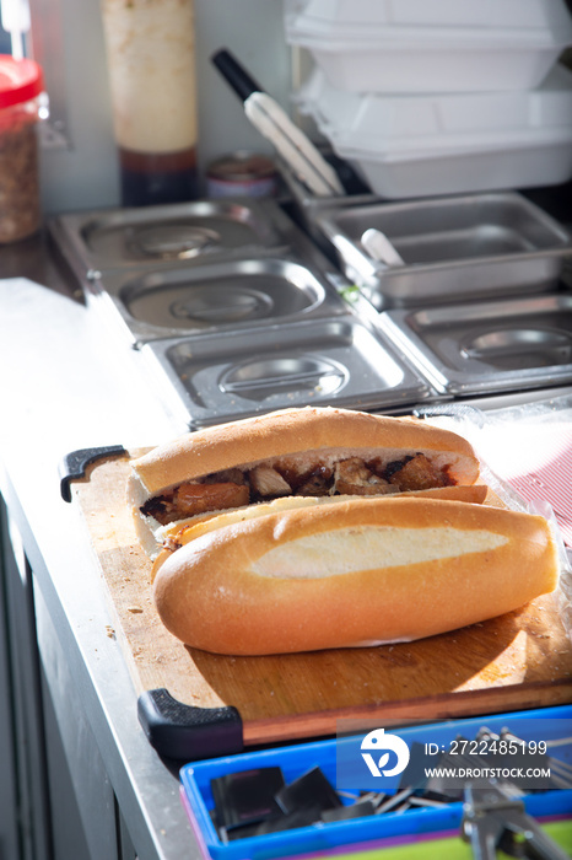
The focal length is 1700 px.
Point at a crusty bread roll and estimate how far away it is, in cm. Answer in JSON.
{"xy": [352, 575], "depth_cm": 85.3}
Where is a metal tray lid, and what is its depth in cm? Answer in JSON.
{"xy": [281, 370], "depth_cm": 119.8}
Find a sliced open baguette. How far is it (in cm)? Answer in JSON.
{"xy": [291, 466], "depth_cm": 94.5}
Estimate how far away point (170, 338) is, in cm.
120.1
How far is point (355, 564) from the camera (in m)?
0.856
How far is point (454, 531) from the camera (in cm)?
87.5
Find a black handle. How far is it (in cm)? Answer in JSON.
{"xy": [188, 727], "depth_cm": 80.3}
